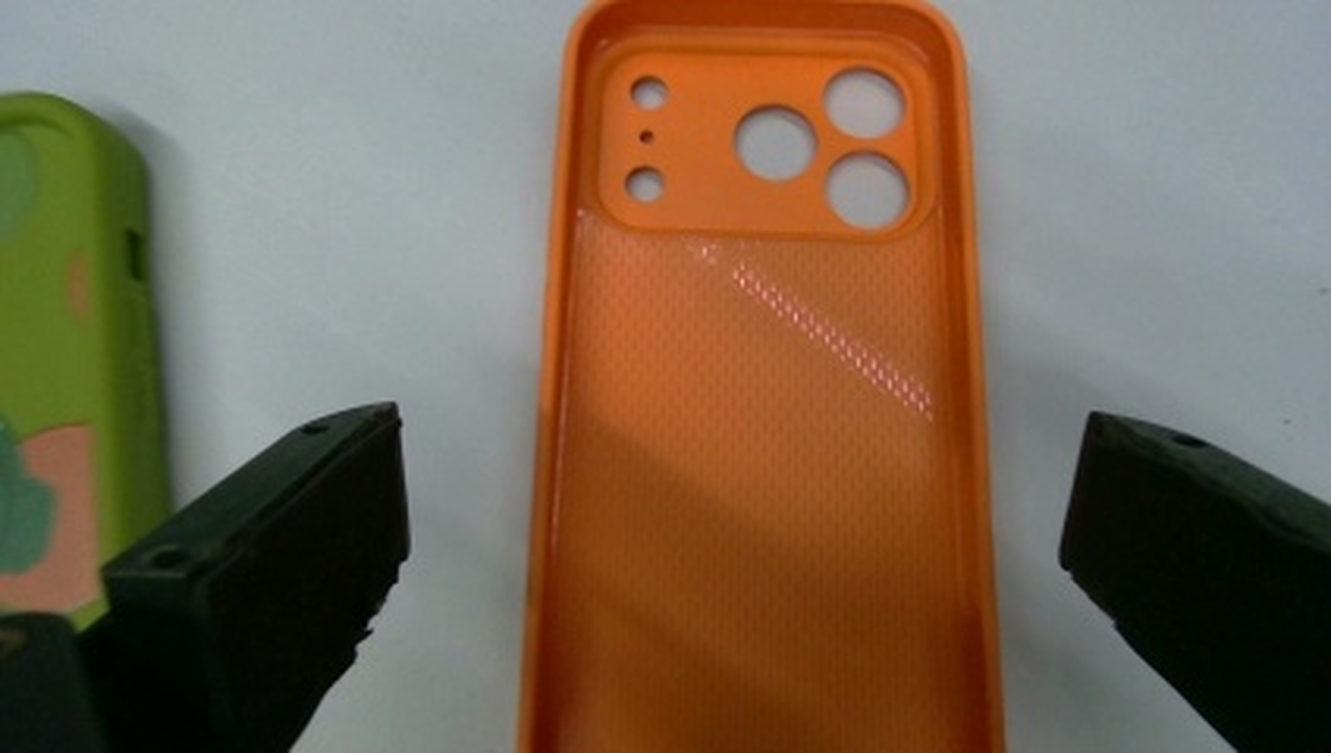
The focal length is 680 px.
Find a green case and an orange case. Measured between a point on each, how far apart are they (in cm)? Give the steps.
Green case: pixel (73, 343), depth ~ 11.5 cm
Orange case: pixel (761, 409), depth ~ 12.1 cm
Offset in the image plane ~ 11.8 cm
Depth offset = 12.1 - 11.5 = 0.6 cm
Total distance = sqrt(offset in the image plane**2 + depth offset**2) = sqrt(11.8**2 + 0.6**2) = 11.8 cm
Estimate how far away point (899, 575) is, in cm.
11.4
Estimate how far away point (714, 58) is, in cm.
13.5
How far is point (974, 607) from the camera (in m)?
0.112
